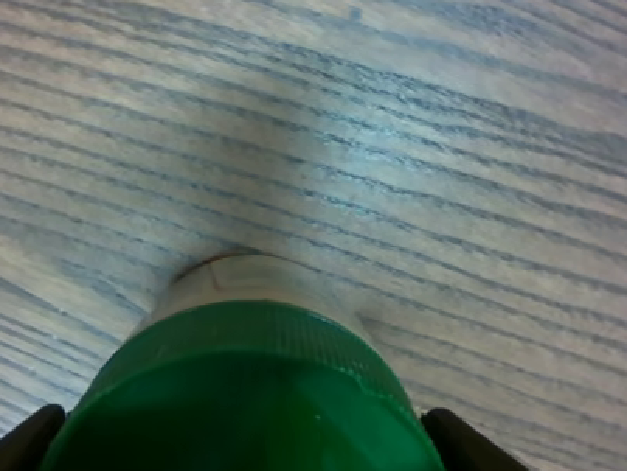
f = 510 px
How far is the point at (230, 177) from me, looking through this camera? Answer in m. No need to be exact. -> It's about 0.15 m away.
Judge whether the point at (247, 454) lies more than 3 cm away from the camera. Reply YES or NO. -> YES
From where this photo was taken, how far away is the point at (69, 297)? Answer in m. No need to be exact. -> 0.15 m.
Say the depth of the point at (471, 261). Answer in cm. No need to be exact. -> Around 16 cm.
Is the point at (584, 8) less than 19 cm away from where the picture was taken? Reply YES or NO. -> YES
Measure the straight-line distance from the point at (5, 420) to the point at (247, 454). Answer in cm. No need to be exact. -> 12 cm
